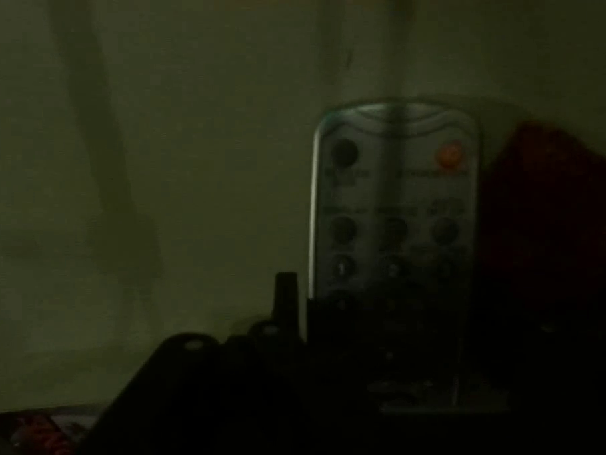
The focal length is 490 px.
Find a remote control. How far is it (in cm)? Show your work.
Pixel: (397, 152)
Endpoints: (310, 243), (472, 250)
Size in pixels = √((472 - 310)² + (250 - 243)²) = 162 px
Physical size ≈ 4.5 cm
Depth = focal length · physical size / size in pixels = 490 · 4.5 / 162 = 13.6 cm
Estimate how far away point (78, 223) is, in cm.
18.0
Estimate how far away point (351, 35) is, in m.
0.130
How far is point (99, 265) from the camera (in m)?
0.192
